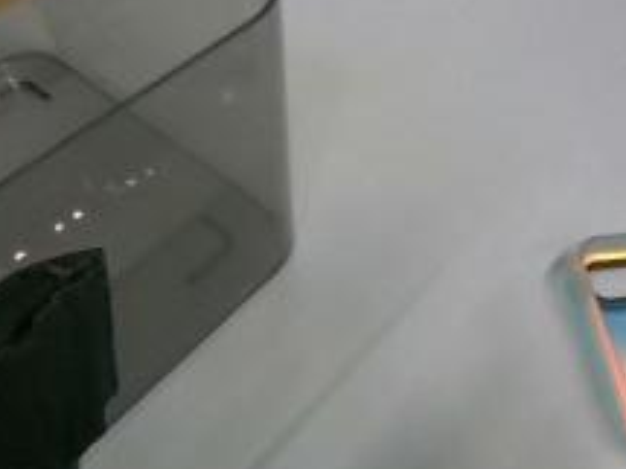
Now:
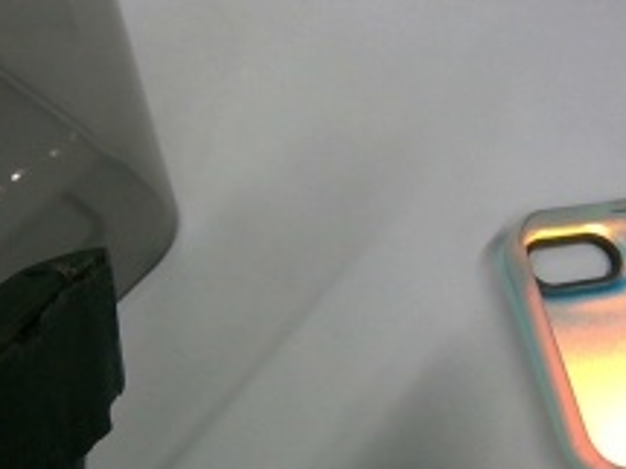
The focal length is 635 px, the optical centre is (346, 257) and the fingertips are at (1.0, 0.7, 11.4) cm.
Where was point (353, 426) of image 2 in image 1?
[438, 410]
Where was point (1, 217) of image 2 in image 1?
[145, 231]
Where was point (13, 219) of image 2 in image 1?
[156, 234]
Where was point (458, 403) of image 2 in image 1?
[528, 392]
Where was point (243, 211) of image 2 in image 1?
[345, 232]
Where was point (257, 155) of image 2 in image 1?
[357, 188]
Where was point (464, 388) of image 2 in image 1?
[533, 381]
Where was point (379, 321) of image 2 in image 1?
[461, 325]
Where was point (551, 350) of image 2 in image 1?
[609, 351]
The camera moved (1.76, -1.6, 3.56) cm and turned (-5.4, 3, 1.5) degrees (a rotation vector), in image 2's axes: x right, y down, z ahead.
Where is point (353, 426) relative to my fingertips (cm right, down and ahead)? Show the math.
In image 1: (438, 410)
Lens distortion: small
Without the rotation = (438, 410) rotated by (5.4, -3, -1.5) degrees = (406, 345)
Parallax in y = 345 - 426 = -81 px
Pixels from centre = 345 - 257 = 88 px
Depth = (focal length * move down - pixels from centre * move ahead) / parallax = (635 * (-1.6) - 88 * 3.56) / (-81) = (-1016 - 313.28) / (-81) = -1329.28 / (-81) = 16.4 cm
Right of the camera = (x - centre x) * depth / focal length = (353 - 346) * 16.4 / 635 = 0.2 cm
Down from the camera = (y - centre y) * depth / focal length = (426 - 257) * 16.4 / 635 = 4.4 cm
From the fingertips = (right, down, depth) - fingertips = (0.2, 4.4, 16.4) - (1.0, 0.7, 11.4) = (-0.8, 3.7, 5.0) cm
Between the fingers? no
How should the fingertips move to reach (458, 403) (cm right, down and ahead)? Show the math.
In image 1: (528, 392)
Lens distortion: small
Without the rotation = (528, 392) rotated by (5.4, -3, -1.5) degrees = (493, 325)
Parallax in y = 325 - 403 = -78 px
Pixels from centre = 325 - 257 = 68 px
Depth = (focal length * move down - pixels from centre * move ahead) / parallax = (635 * (-1.6) - 68 * 3.56) / (-78) = (-1016 - 242.08) / (-78) = -1258.08 / (-78) = 16.1 cm
Right of the camera = (x - centre x) * depth / focal length = (458 - 346) * 16.1 / 635 = 2.8 cm
Down from the camera = (y - centre y) * depth / focal length = (403 - 257) * 16.1 / 635 = 3.7 cm
From the fingertips = (right, down, depth) - fingertips = (2.8, 3.7, 16.1) - (1.0, 0.7, 11.4) = (1.8, 3.0, 4.7) cm
Between the fingers? no
